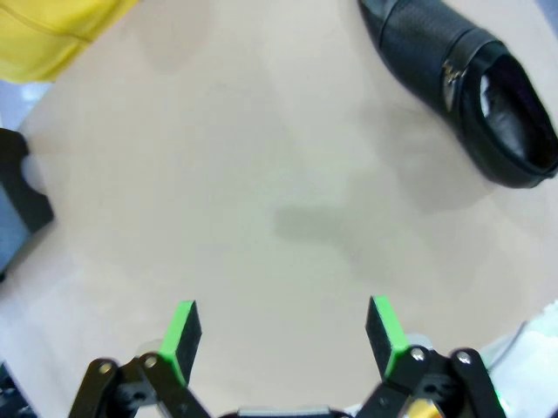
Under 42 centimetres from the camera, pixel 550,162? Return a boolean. True
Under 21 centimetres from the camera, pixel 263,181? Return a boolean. False
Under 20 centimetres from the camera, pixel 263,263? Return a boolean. False
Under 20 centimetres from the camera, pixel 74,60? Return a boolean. False
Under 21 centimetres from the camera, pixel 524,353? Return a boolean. False
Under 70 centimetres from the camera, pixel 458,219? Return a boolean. True
